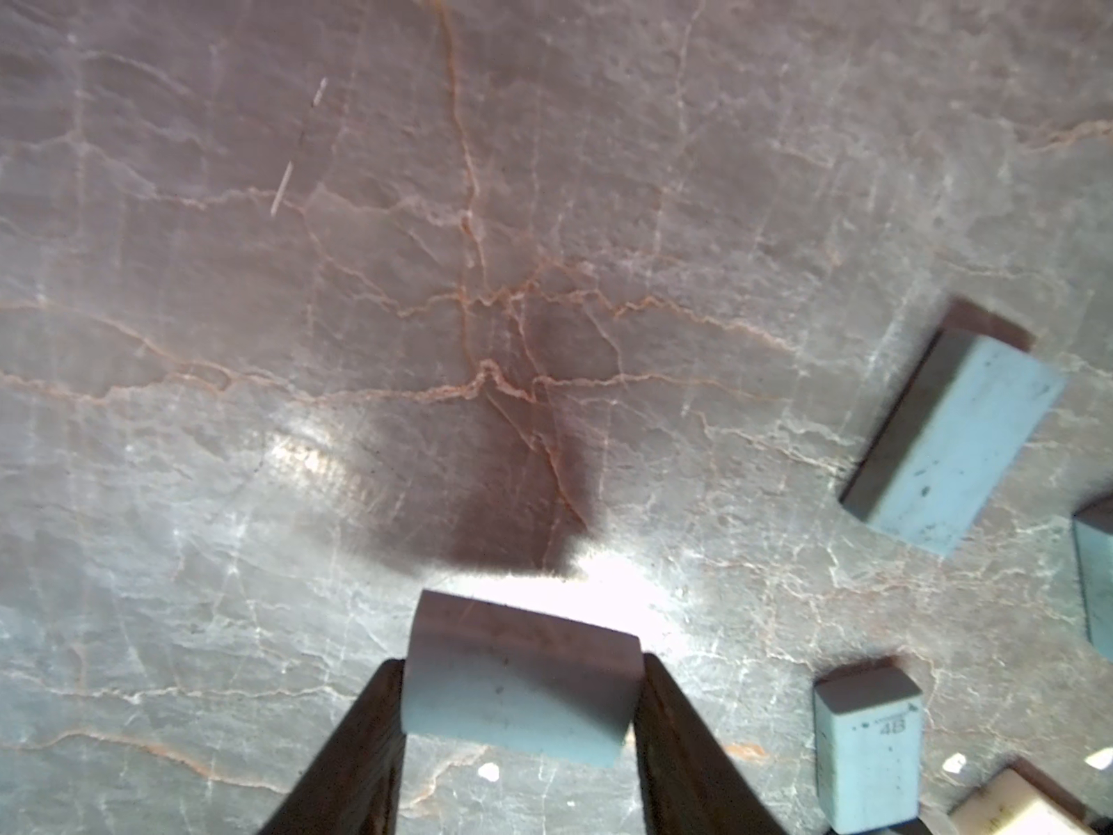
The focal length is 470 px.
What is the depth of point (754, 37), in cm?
8.7
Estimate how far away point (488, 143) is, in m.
0.090
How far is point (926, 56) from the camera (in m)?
0.089
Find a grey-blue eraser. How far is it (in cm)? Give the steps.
Position in the image: (981, 392)
Edges: (895, 408), (1003, 473)
Size in the image = sqrt((1003 - 895)^2 + (473 - 408)^2) = 126 px
Physical size ≈ 2.7 cm
Distance from the camera = focal length * physical size / size in the image = 470 * 2.7 / 126 = 10.1 cm
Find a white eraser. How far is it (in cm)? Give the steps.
Position in the image: (517, 680)
Edges: (406, 659), (635, 704)
Size in the image = sqrt((635 - 406)^2 + (704 - 659)^2) = 233 px
Physical size ≈ 4.3 cm
Distance from the camera = focal length * physical size / size in the image = 470 * 4.3 / 233 = 8.7 cm
